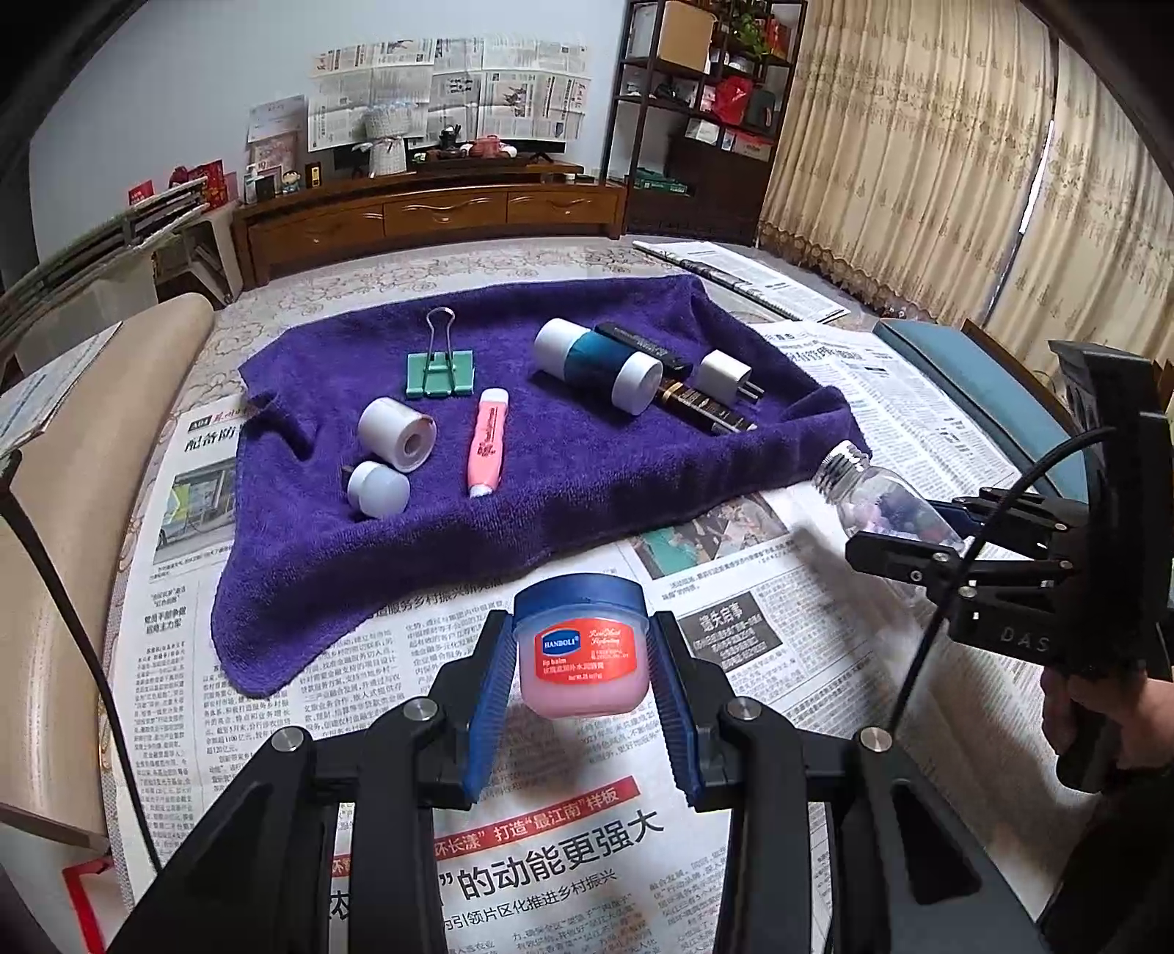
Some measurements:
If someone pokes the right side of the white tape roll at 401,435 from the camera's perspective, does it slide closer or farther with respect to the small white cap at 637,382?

farther

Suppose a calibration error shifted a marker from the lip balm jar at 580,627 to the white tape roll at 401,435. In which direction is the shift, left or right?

left

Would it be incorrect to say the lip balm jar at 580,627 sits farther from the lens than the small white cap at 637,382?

yes

